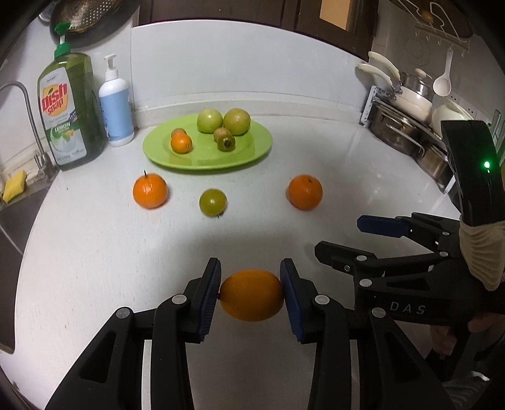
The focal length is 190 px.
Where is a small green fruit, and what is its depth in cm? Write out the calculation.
Pixel: (212, 202)
Opposite edges: (213, 188), (213, 217)
Size in the image = 217 - 188 = 29 px
True size ~ 2.9 cm
Depth = focal length * true size / size in the image = 190 * 2.9 / 29 = 19.0 cm
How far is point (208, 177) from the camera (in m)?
0.252
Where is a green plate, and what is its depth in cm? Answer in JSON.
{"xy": [252, 151], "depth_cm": 28.2}
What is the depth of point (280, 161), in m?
0.302
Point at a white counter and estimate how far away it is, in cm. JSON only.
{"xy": [95, 240], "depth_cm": 16.3}
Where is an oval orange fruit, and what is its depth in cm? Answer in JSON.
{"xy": [252, 295], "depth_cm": 9.3}
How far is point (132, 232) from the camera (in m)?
0.178
